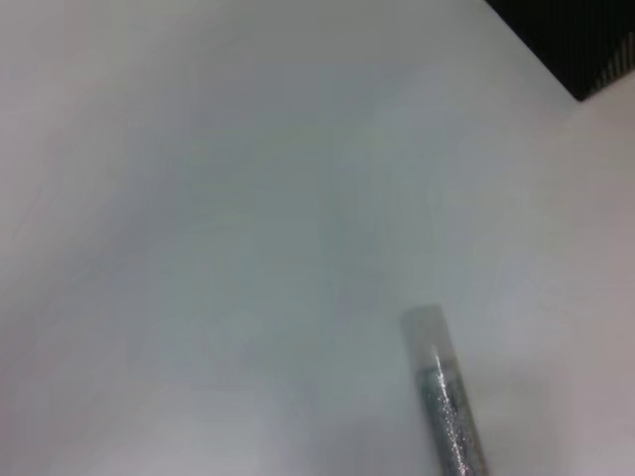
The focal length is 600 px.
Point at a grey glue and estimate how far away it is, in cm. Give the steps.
Location: (446, 398)
Opposite edges: (420, 400), (464, 387)
Apparent size = √((464 - 420)² + (400 - 387)²) = 46 px
Real size ≈ 1.6 cm
Depth = focal length · real size / apparent size = 600 · 1.6 / 46 = 20.9 cm
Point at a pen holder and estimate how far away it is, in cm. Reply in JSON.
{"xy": [585, 41], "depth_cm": 21.7}
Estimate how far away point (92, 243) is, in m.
0.233
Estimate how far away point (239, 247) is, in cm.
23.0
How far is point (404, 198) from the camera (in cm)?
23.2
